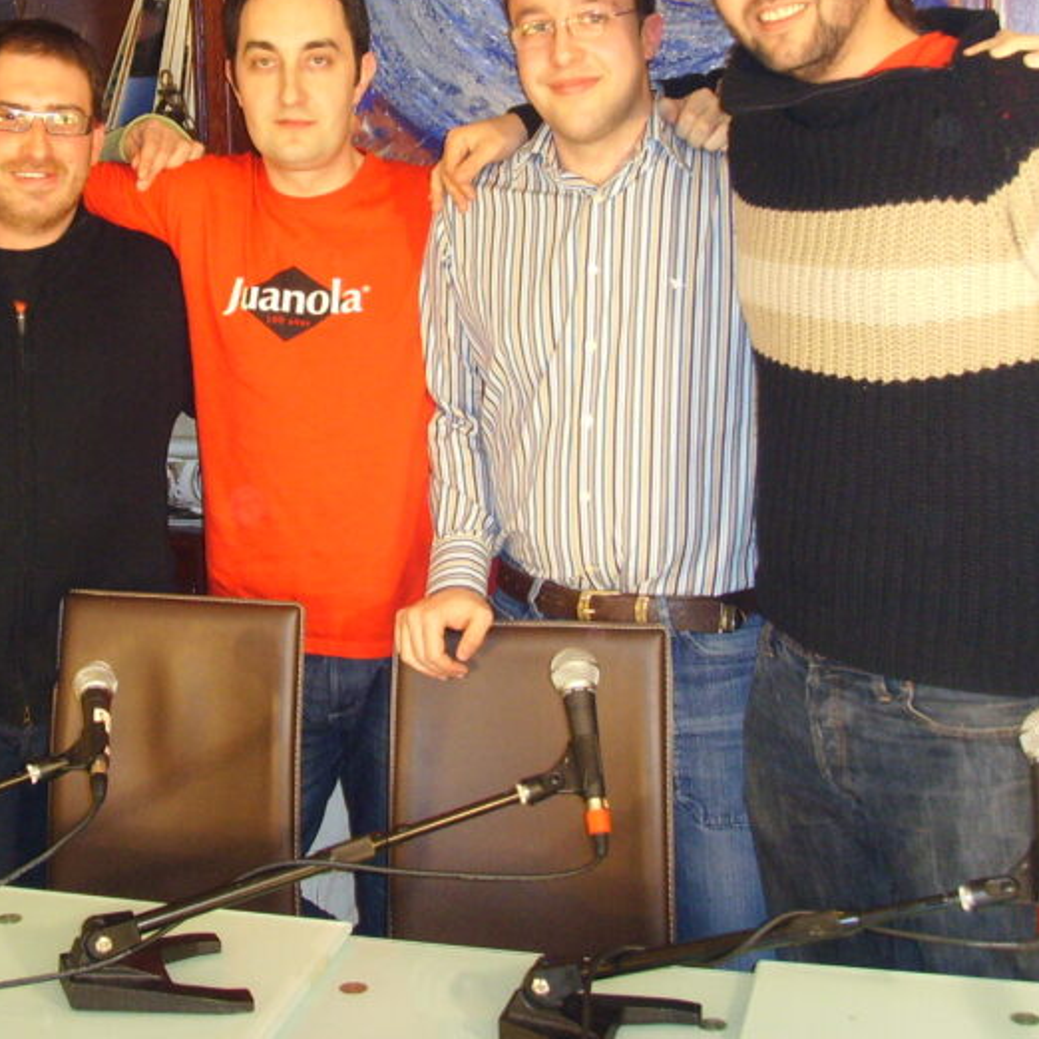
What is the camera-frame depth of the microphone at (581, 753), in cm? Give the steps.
Edges: (579, 649), (596, 856)
Real span across the line of sight ≈ 21.5 cm
Apparent span = √((596 - 579)² + (856 - 649)²) = 208 px
Focal length ≈ 2150 px
Depth = focal length × real span / apparent span = 2150 × 21.5 / 208 = 222.2 cm
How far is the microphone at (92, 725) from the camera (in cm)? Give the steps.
Edges: (106, 663), (93, 799)
Real span across the line of sight ≈ 15.6 cm
Apparent span = √((106 - 93)² + (799 - 663)²) = 137 px
Depth = focal length × real span / apparent span = 2150 × 15.6 / 137 = 244.8 cm
